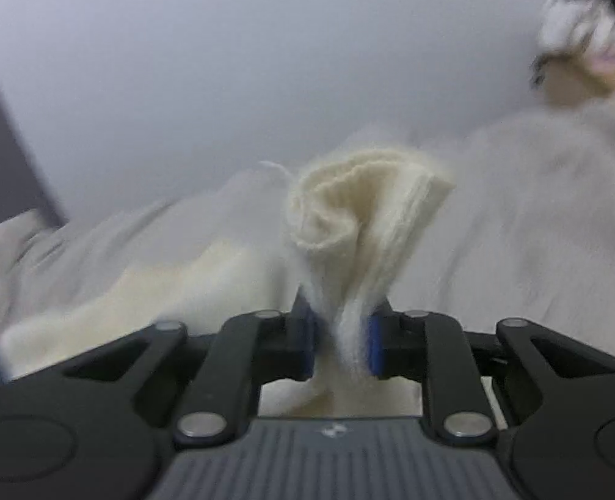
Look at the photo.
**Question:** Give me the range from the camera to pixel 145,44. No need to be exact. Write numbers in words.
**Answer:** nine hundred forty-eight millimetres

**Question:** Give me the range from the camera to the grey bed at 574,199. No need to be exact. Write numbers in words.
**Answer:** four hundred forty-two millimetres

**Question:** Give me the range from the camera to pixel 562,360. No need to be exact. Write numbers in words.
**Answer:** seventy-six millimetres

